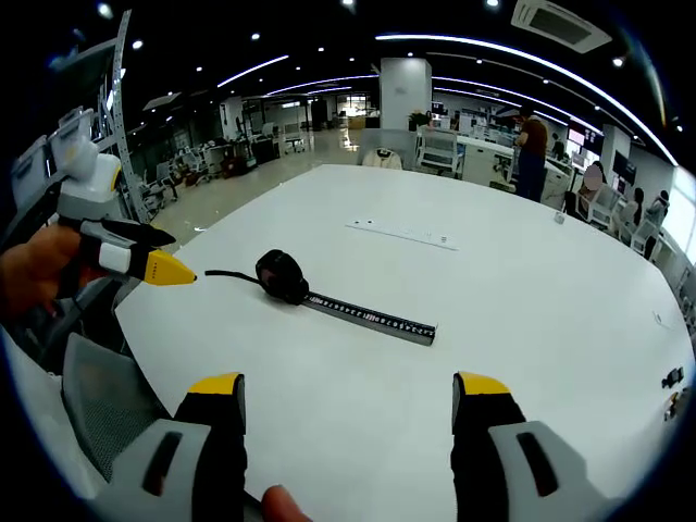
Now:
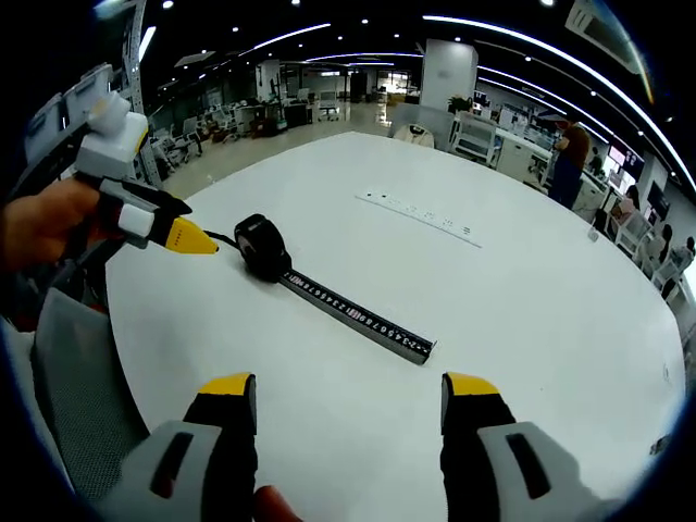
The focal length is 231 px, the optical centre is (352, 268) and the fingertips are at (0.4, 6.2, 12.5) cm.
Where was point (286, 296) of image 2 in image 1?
[308, 314]
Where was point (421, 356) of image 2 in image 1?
[428, 339]
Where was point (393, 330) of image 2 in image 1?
[402, 323]
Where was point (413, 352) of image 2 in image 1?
[421, 337]
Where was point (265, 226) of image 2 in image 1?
[285, 259]
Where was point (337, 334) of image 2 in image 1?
[355, 336]
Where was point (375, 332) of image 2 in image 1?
[389, 327]
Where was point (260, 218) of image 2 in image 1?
[278, 252]
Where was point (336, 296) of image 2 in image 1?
[352, 306]
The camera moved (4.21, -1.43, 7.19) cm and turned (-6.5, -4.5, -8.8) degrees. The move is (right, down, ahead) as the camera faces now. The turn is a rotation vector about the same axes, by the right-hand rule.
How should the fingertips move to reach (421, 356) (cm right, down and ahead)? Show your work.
In image 1: (428, 339)
Lens distortion: small
With the camera's turn undone = (428, 339) rotated by (6.5, 4.5, 8.8) degrees = (436, 325)
Parallax in y = 325 - 356 = -31 px
Pixels from centre = 325 - 268 = 57 px
Depth = (focal length × move down - pixels from centre × move ahead) / parallax = (231 × (-1.43) - 57 × 7.19) / (-31) = (-330.33 - 409.83) / (-31) = -740.16 / (-31) = 23.9 cm
Right of the camera ≈ 7.9 cm
Down from the camera ≈ 10.0 cm
Offset = (right, down, depth) - fingertips = (7.9, 10.0, 23.9) - (0.4, 6.2, 12.5) = (7.5, 3.8, 11.4) cm
Between the fingers? no
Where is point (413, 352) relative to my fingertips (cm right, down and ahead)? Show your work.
In image 1: (421, 337)
Lens distortion: small
With the camera's turn undone = (421, 337) rotated by (6.5, 4.5, 8.8) degrees = (429, 322)
Parallax in y = 322 - 352 = -30 px
Pixels from centre = 322 - 268 = 54 px
Depth = (focal length × move down - pixels from centre × move ahead) / parallax = (231 × (-1.43) - 54 × 7.19) / (-30) = (-330.33 - 388.26) / (-30) = -718.59 / (-30) = 24.0 cm
Right of the camera ≈ 6.9 cm
Down from the camera ≈ 9.4 cm
Offset = (right, down, depth) - fingertips = (6.9, 9.4, 24.0) - (0.4, 6.2, 12.5) = (6.5, 3.2, 11.5) cm
Between the fingers? no
